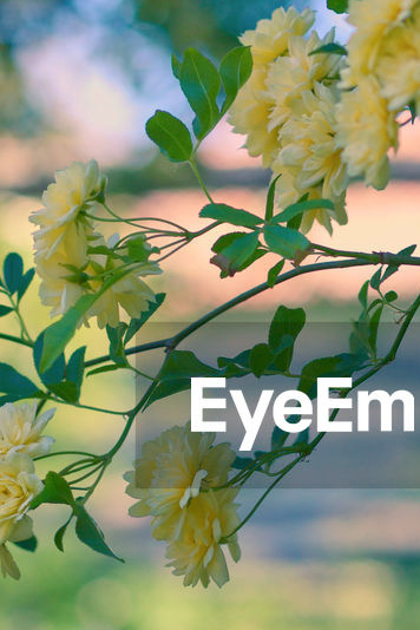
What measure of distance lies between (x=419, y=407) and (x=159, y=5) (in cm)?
224

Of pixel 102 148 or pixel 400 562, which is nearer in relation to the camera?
pixel 102 148

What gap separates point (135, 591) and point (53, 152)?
2.94 meters

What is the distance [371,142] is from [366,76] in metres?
0.02

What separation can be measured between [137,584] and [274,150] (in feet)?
16.0

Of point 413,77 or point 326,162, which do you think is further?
point 326,162

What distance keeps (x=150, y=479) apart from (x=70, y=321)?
0.08 meters

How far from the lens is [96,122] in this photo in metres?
2.80

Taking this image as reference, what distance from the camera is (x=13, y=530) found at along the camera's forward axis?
1.68ft

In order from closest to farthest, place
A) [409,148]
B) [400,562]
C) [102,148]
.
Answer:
[409,148], [102,148], [400,562]

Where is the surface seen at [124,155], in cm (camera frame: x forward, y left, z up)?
(276, 18, 34)

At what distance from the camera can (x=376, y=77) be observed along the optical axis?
45cm

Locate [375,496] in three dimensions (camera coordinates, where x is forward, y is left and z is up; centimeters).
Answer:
(457, -61, -67)

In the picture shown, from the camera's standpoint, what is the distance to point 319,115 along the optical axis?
0.51m

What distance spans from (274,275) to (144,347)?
0.07 meters

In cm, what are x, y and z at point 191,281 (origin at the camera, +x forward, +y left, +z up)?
(258, 4, 7)

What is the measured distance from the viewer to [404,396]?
0.62m

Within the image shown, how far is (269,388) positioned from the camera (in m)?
0.67

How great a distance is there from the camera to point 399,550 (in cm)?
496

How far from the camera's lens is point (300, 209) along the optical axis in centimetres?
51

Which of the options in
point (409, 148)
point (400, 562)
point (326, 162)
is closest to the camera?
point (326, 162)

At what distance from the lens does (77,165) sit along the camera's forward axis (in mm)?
544

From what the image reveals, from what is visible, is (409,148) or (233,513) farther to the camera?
(409,148)
